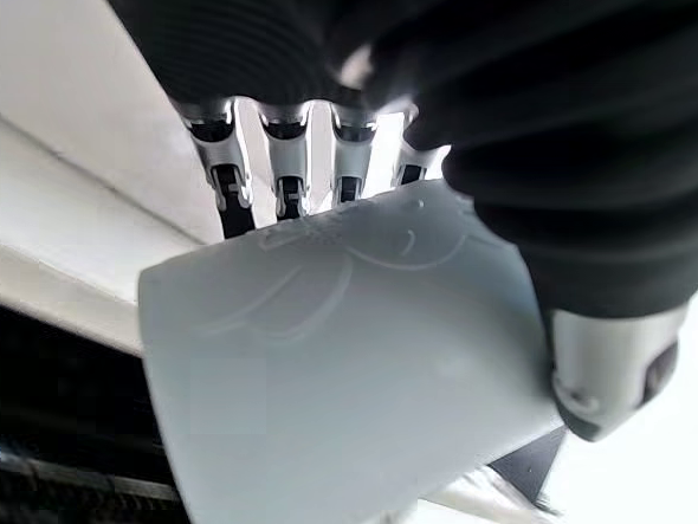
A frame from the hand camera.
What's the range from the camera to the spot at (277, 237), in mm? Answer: 103 millimetres
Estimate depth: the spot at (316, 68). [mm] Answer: 70 millimetres
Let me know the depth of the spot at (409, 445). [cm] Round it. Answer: 9 centimetres
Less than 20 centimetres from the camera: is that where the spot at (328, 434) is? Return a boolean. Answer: True
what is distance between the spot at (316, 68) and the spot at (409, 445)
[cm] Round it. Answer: 9 centimetres
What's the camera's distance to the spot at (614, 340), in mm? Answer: 71 millimetres
